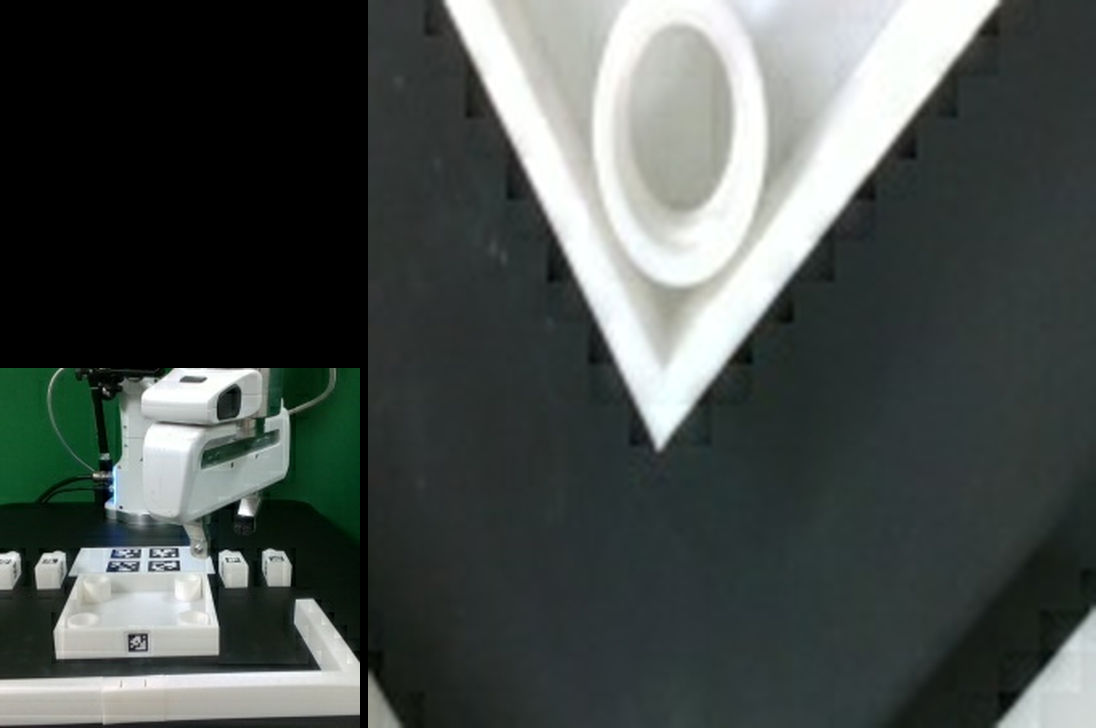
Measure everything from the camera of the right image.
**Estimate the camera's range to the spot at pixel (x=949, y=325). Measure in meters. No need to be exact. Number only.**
0.19

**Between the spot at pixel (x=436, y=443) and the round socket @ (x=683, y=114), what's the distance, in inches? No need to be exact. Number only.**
3

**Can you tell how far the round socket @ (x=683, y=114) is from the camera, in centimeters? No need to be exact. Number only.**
18

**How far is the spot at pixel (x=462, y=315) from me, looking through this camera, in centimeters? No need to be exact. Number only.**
18

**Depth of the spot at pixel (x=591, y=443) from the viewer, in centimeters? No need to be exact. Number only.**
19

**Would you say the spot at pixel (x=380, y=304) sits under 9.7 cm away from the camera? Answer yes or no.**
no

